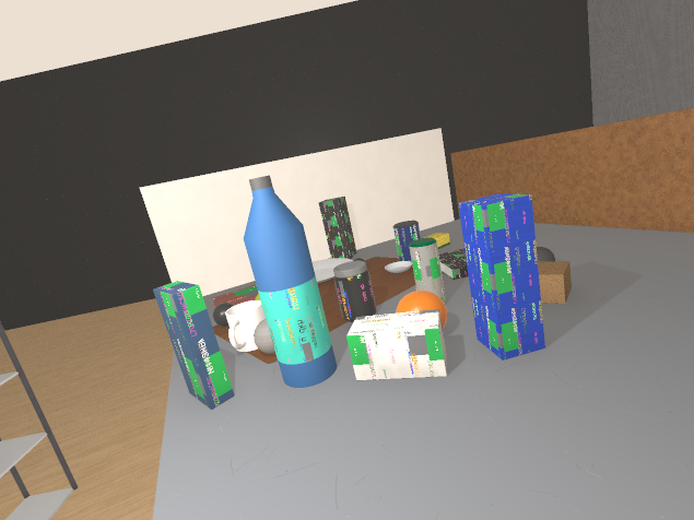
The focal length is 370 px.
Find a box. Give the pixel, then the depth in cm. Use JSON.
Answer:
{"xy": [398, 345], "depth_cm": 51.1}

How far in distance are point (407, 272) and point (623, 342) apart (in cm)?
54.2

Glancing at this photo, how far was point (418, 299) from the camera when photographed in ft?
1.959

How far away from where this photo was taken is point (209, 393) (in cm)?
54.5

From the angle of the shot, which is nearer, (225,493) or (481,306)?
(225,493)

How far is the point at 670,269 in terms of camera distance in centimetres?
68.0

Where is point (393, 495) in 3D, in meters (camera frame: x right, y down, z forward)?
(0.044, 0.219, 0.345)

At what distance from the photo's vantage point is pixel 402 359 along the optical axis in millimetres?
515

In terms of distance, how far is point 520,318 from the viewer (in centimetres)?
50.6

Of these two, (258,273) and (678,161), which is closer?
(258,273)

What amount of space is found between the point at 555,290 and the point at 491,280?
22.4 centimetres

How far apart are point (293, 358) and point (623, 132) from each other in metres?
0.947

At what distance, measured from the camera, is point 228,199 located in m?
1.264

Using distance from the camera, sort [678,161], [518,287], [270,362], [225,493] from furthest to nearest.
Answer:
1. [678,161]
2. [270,362]
3. [518,287]
4. [225,493]

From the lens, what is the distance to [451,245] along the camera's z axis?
116.7cm

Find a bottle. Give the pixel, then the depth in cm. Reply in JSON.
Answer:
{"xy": [287, 288], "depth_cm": 51.9}

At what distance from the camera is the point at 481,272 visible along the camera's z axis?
513 mm

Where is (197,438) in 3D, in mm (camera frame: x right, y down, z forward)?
(-198, 236, 490)

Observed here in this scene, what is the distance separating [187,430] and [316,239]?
3.119 feet
